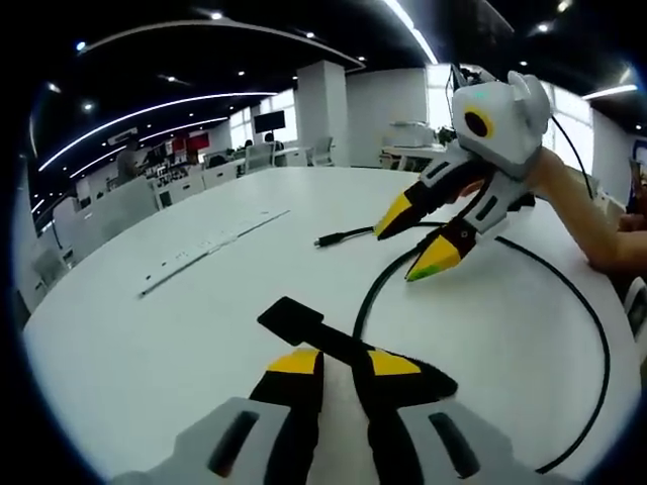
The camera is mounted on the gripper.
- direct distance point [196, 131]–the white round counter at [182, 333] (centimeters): 783.2
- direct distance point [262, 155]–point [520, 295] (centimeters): 290.0
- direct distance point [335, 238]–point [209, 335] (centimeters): 17.2
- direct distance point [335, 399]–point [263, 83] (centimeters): 631.8
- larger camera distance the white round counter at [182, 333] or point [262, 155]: point [262, 155]
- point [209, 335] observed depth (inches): 5.5
